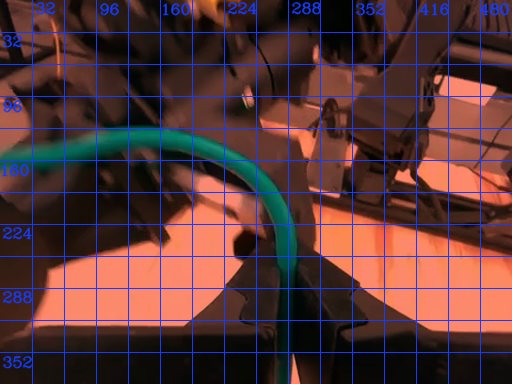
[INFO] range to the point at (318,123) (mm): 610
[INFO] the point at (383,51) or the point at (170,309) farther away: point at (170,309)
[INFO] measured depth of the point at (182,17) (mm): 127
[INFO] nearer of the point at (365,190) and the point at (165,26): point at (165,26)
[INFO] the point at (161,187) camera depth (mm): 134
